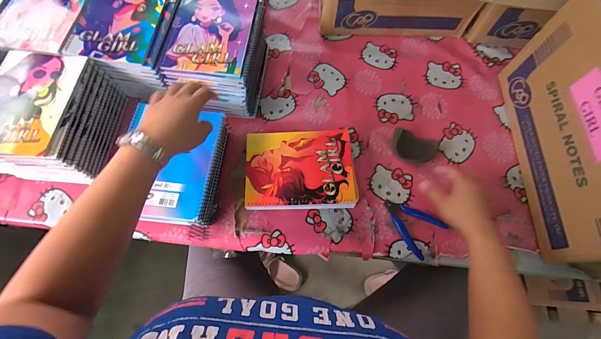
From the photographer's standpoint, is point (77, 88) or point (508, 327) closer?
point (508, 327)

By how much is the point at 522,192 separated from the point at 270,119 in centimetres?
51.8

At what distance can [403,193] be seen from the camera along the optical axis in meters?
0.570

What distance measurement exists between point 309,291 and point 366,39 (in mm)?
910

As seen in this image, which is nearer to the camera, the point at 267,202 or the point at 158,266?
the point at 267,202

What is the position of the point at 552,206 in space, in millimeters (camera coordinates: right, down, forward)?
(431, 64, 504)

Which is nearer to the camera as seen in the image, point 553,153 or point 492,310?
point 492,310

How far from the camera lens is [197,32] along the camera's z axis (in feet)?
1.836

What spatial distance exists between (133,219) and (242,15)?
42.7 cm

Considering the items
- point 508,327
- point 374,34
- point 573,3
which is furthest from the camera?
point 374,34

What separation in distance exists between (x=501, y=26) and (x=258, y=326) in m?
0.753

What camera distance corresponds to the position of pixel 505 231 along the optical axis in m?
0.548

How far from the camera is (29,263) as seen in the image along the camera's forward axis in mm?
300

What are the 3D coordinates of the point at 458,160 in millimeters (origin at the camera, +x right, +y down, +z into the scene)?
(319, -19, 594)

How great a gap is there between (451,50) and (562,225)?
42.6cm

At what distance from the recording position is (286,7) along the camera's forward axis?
0.742 metres

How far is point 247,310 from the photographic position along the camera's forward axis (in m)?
0.279

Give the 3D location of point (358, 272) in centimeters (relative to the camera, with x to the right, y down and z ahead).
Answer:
(23.3, 41.0, 118.0)

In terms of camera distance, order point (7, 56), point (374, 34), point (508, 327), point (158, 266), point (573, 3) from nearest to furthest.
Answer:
point (508, 327), point (573, 3), point (7, 56), point (374, 34), point (158, 266)

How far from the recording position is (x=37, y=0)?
1.913 feet

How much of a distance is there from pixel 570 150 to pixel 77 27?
2.921 feet

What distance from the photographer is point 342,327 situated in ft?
0.906

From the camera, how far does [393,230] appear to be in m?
0.546
